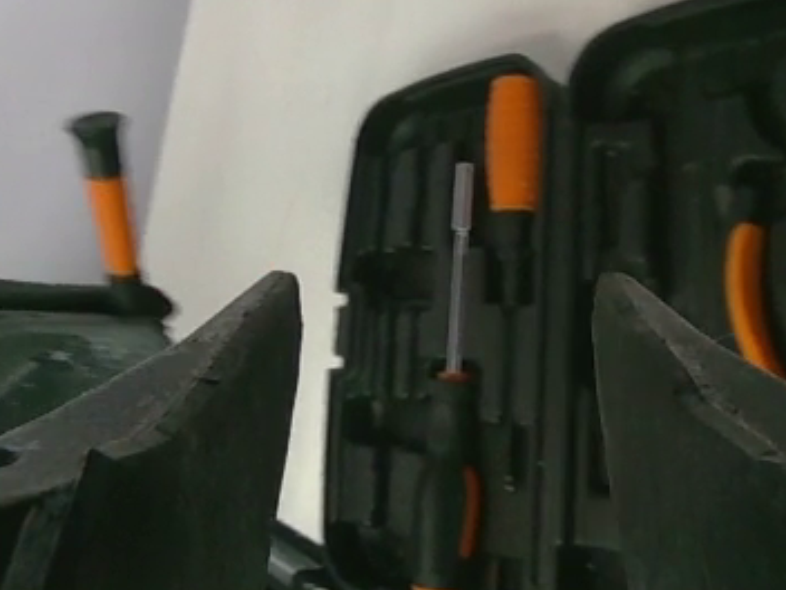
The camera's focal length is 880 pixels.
Scanning the image column by column from left to right, which do you reach first, the pliers at (740, 291) or the screwdriver at (445, 492)?
Options: the screwdriver | the pliers
the screwdriver
If the screwdriver at (445, 492) were spun around to face directly away from the pliers at (740, 291), which side of the picture would it be facing, right or left?
Options: right | left
left
